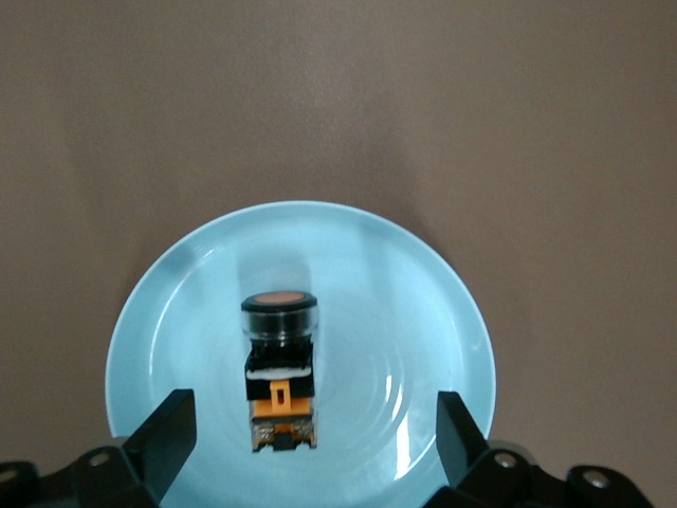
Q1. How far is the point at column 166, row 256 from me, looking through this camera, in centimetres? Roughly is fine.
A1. 18 centimetres, roughly.

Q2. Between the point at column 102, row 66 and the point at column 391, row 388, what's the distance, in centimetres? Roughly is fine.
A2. I'd say 21 centimetres.

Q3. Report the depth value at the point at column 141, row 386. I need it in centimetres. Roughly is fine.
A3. It's roughly 20 centimetres from the lens.

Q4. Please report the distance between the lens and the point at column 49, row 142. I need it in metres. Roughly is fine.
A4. 0.19 metres, roughly.

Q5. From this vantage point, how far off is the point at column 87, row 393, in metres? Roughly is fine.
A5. Roughly 0.21 metres from the viewpoint.

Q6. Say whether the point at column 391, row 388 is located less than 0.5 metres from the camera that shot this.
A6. yes

